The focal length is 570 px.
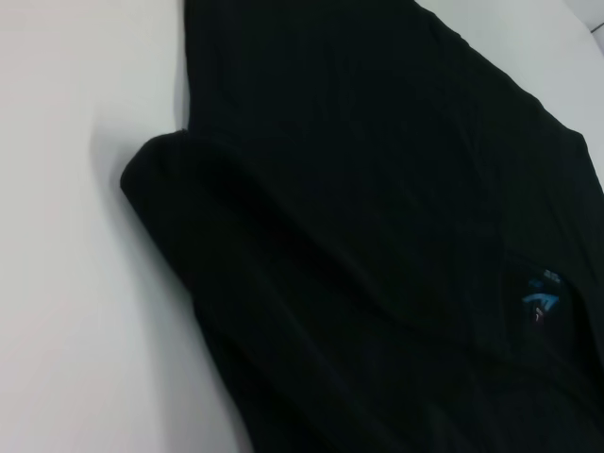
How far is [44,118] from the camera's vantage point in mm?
200

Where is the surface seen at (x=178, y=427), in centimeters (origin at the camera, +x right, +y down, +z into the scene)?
(-3.6, 6.2, 18.0)

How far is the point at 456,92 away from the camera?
46.3 cm

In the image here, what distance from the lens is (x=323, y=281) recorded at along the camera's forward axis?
26.0cm

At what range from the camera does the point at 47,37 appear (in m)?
0.218

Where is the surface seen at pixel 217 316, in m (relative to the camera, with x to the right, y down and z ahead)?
(-0.028, 0.031, 0.205)

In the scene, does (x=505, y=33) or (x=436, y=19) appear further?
(x=505, y=33)

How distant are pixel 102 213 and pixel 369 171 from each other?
6.66 inches

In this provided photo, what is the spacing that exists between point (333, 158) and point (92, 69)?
0.132 metres

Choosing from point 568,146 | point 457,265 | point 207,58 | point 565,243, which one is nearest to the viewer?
point 207,58

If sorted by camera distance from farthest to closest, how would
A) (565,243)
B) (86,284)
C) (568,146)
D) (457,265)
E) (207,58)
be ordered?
(568,146), (565,243), (457,265), (207,58), (86,284)

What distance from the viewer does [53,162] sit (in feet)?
0.638

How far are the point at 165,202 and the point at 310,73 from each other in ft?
0.496

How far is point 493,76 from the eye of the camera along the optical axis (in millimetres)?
537

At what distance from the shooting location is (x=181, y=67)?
26.2cm

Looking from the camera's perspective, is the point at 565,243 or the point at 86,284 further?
the point at 565,243

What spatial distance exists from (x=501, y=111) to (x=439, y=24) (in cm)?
9.5

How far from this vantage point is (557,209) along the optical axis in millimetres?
496

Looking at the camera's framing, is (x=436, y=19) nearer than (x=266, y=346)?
No

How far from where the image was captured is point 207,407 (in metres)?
0.191

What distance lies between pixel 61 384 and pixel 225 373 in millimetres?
56

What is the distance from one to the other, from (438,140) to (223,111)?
19.3 centimetres

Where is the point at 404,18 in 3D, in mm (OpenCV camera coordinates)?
(87, -170, 464)
